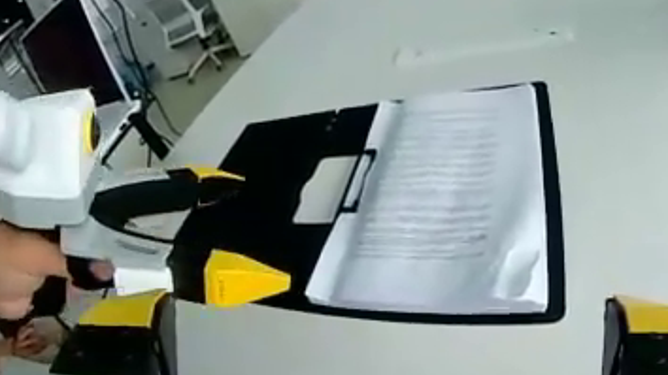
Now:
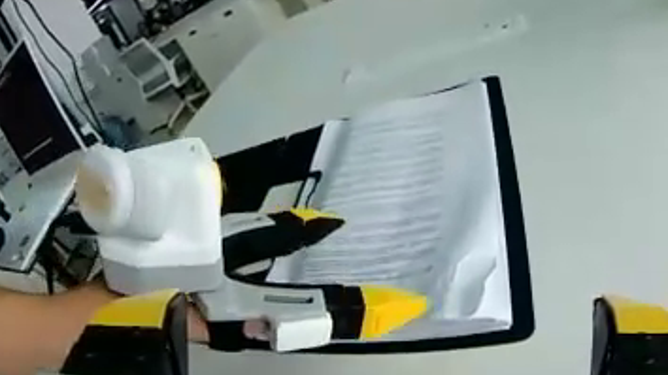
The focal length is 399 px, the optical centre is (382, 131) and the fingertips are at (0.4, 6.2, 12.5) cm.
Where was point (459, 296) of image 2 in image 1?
[508, 279]
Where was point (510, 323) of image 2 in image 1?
[546, 306]
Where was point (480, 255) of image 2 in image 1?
[528, 246]
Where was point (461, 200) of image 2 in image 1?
[511, 195]
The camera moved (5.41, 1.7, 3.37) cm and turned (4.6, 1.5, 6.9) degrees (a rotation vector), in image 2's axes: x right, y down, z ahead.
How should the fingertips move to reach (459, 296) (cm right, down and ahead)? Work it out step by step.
In image 1: (508, 279)
Lens distortion: too large to triangulate
Estimated depth ≈ 24.6 cm
Right of the camera ≈ 5.1 cm
Down from the camera ≈ 11.0 cm
Offset = (right, down, depth) - fingertips = (5.1, 11.0, 24.6) - (0.4, 6.2, 12.5) = (4.7, 4.8, 12.1) cm
Between the fingers? no
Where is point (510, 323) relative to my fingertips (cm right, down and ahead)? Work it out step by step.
In image 1: (546, 306)
Lens distortion: too large to triangulate
Estimated depth ≈ 22.4 cm
Right of the camera ≈ 8.2 cm
Down from the camera ≈ 12.3 cm
Offset = (right, down, depth) - fingertips = (8.2, 12.3, 22.4) - (0.4, 6.2, 12.5) = (7.8, 6.1, 9.9) cm
Between the fingers? no
